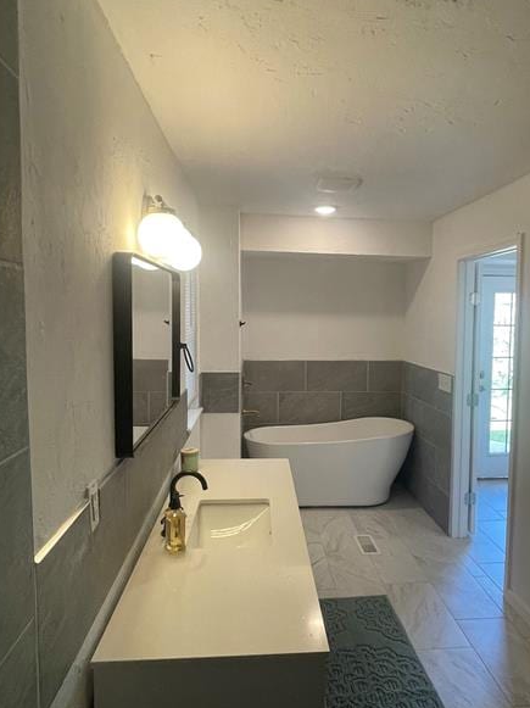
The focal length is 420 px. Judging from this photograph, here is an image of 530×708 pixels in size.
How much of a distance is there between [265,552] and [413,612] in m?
1.36

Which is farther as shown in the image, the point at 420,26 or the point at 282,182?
the point at 282,182

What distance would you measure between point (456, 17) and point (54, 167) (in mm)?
998

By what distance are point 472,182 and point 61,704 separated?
2636mm

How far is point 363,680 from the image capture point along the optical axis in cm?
182

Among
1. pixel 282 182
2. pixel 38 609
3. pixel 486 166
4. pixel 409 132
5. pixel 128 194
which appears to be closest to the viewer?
pixel 38 609

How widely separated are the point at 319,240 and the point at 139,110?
2027 millimetres

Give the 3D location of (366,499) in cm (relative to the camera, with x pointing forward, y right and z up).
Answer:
(349, 86, -121)

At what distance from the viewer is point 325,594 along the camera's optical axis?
2.41m

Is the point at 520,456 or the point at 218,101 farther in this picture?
the point at 520,456

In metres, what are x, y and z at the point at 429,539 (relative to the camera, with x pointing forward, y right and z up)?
(2.98, 1.20, -1.33)

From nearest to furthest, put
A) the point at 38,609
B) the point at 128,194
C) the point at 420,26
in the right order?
the point at 38,609
the point at 420,26
the point at 128,194

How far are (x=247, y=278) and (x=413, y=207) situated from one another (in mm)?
1637

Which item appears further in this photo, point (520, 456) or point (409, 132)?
point (520, 456)

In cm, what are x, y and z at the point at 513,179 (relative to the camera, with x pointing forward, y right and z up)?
(215, 136, 95)

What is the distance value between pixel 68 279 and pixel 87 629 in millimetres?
782

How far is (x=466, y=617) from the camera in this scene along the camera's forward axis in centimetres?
218

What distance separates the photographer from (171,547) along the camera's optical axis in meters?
1.44

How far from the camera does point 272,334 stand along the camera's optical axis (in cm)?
395

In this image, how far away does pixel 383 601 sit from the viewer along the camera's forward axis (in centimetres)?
231

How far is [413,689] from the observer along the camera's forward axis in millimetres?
1767

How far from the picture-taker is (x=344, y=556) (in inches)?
110

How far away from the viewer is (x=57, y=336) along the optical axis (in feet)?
2.77
